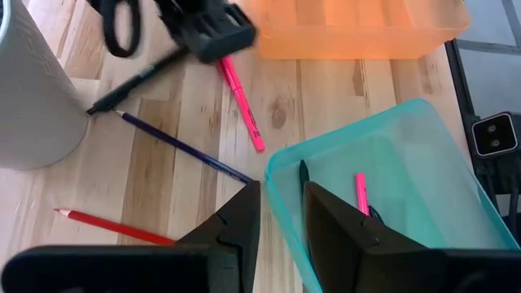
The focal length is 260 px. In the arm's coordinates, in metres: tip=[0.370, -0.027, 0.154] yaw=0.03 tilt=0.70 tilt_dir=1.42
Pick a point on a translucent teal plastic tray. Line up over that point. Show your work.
Translucent teal plastic tray: pixel (396, 146)
Going straight down, the gripper lands at: (248, 221)
Error right in the image ≈ 0.180 m
Error up in the image ≈ 0.089 m
Image right, in the arm's axes = (cos(yaw), sin(yaw)) = (cos(0.03), sin(0.03)) = (1.000, 0.030)
Image up, in the arm's axes = (-sin(yaw), cos(yaw)) = (-0.030, 1.000)
Move = error right × image right + error up × image up = 0.180 × (1.000, 0.030) + 0.089 × (-0.030, 1.000) = (0.177, 0.094) m
Target = tip + move = (0.370, -0.027) + (0.177, 0.094) = (0.547, 0.067) m
Length of the move = √(0.177² + 0.094²) = 0.200 m
Already lined up (within 0.02 m)? 0.200 ≥ 0.02, so no
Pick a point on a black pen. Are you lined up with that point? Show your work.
Black pen: pixel (109, 101)
Going straight down, the gripper lands at: (248, 221)
Error right in the image ≈ -0.150 m
Error up in the image ≈ 0.121 m
Image right, in the arm's axes = (cos(yaw), sin(yaw)) = (cos(0.03), sin(0.03)) = (1.000, 0.030)
Image up, in the arm's axes = (-sin(yaw), cos(yaw)) = (-0.030, 1.000)
Move = error right × image right + error up × image up = -0.150 × (1.000, 0.030) + 0.121 × (-0.030, 1.000) = (-0.154, 0.116) m
Target = tip + move = (0.370, -0.027) + (-0.154, 0.116) = (0.216, 0.089) m
Length of the move = √((-0.154)² + 0.116²) = 0.193 m
Lined up (within 0.02 m)? 0.193 ≥ 0.02, so no
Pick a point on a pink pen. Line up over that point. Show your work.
Pink pen: pixel (226, 67)
Going straight down, the gripper lands at: (248, 221)
Error right in the image ≈ -0.029 m
Error up in the image ≈ 0.172 m
Image right, in the arm's axes = (cos(yaw), sin(yaw)) = (cos(0.03), sin(0.03)) = (1.000, 0.030)
Image up, in the arm's axes = (-sin(yaw), cos(yaw)) = (-0.030, 1.000)
Move = error right × image right + error up × image up = -0.029 × (1.000, 0.030) + 0.172 × (-0.030, 1.000) = (-0.034, 0.171) m
Target = tip + move = (0.370, -0.027) + (-0.034, 0.171) = (0.336, 0.144) m
Length of the move = √((-0.034)² + 0.171²) = 0.174 m
Already lined up (within 0.02 m)? 0.174 ≥ 0.02, so no
